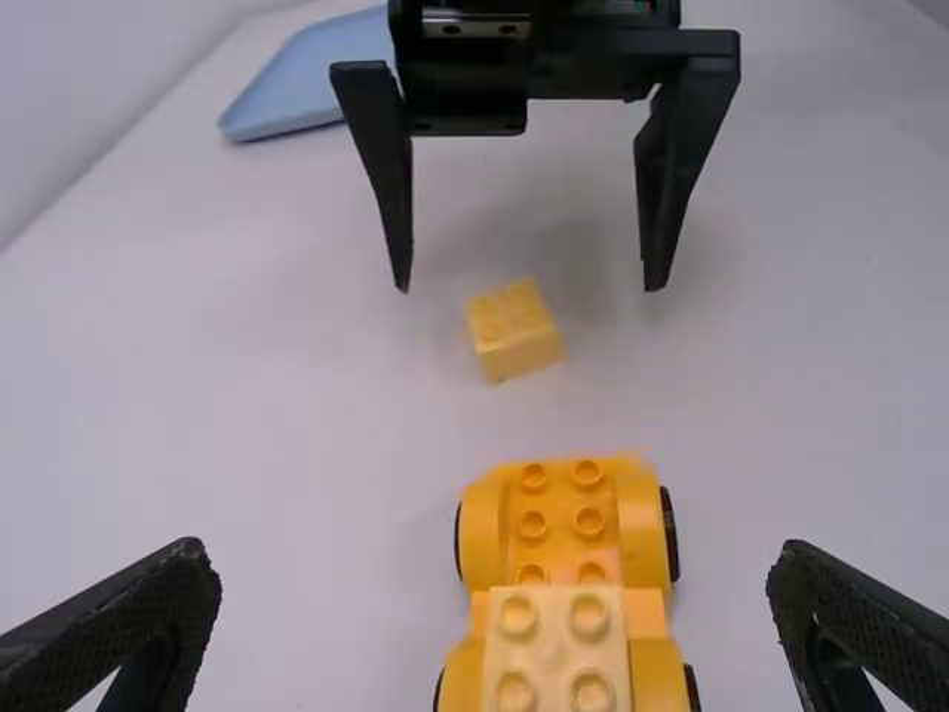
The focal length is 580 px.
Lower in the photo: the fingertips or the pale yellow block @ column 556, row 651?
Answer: the pale yellow block @ column 556, row 651
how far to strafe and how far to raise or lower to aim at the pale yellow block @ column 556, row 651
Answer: right: 0.6 in; down: 1.6 in
